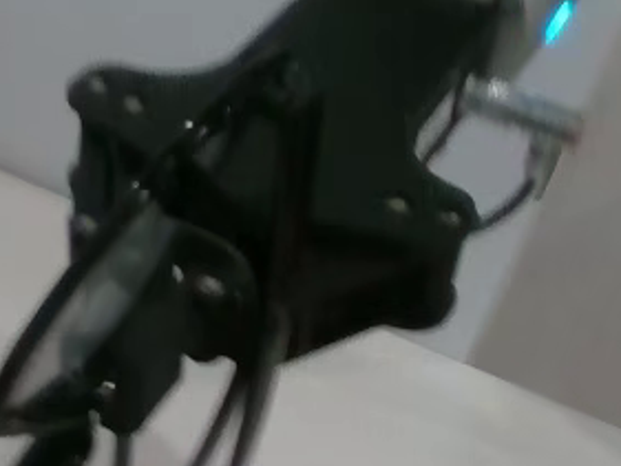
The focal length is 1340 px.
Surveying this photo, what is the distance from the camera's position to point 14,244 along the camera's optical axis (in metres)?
0.73

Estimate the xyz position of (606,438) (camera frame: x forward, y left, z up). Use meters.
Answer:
(0.789, -0.171, -0.119)

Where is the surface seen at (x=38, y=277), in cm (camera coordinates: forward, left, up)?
(69.6, 14.2, -2.3)

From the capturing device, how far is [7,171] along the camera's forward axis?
2.892 feet

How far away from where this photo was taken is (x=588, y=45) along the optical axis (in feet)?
2.64

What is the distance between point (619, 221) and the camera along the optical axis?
1807mm

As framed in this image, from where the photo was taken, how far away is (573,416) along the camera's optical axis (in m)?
0.81

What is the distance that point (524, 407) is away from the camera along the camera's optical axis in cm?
79.3

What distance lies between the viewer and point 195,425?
0.58 m

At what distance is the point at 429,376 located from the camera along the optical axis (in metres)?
0.78

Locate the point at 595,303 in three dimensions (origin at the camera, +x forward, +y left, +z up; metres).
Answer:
(1.838, -0.380, -0.096)

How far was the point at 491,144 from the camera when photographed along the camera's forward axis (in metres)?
0.82
